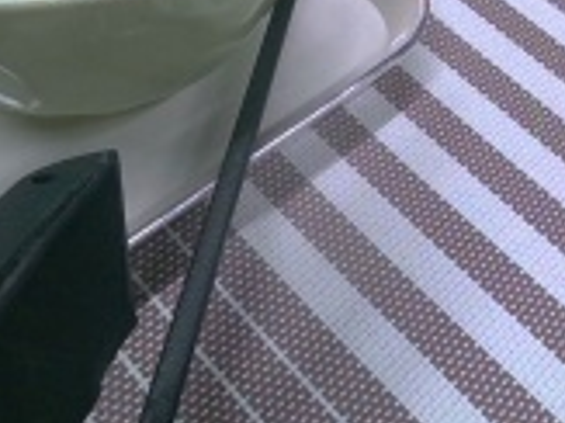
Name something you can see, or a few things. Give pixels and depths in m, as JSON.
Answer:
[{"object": "black chopstick", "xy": [272, 43], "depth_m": 0.180}, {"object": "small white tray", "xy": [348, 5], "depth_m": 0.218}]

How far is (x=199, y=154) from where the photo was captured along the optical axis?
0.19 m

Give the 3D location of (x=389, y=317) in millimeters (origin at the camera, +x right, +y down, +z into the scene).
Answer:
(25, 24, 173)

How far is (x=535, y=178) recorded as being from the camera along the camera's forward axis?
193 millimetres

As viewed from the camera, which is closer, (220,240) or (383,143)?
(220,240)

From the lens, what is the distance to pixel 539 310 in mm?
176

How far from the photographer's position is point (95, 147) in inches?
7.52

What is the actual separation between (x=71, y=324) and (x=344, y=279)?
0.10 meters

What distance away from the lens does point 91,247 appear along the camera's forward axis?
88 millimetres

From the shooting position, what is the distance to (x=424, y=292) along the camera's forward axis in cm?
17.6

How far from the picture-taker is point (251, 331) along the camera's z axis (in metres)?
0.17

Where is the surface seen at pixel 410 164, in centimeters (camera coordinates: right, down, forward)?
(3.4, -1.2, 19.4)

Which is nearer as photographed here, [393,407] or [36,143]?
[393,407]

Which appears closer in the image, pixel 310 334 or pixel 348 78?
pixel 310 334

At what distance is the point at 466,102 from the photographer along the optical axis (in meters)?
0.20

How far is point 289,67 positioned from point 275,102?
13 mm

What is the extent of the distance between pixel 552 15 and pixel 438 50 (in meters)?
0.04
